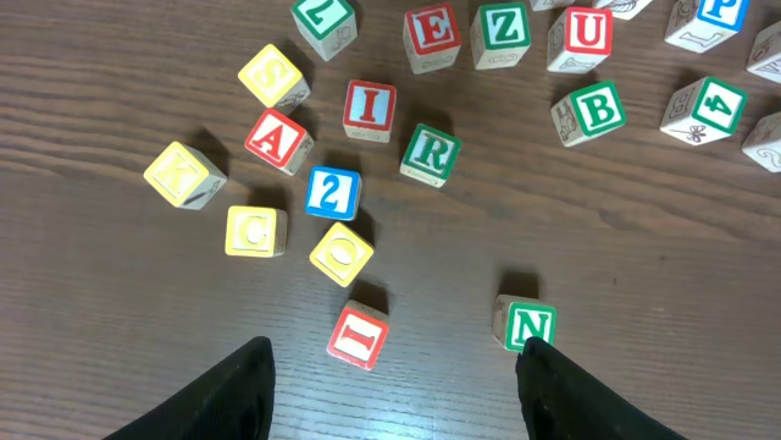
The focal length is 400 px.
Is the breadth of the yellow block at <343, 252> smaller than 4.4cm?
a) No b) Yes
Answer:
b
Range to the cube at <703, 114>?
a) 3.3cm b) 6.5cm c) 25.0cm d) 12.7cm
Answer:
c
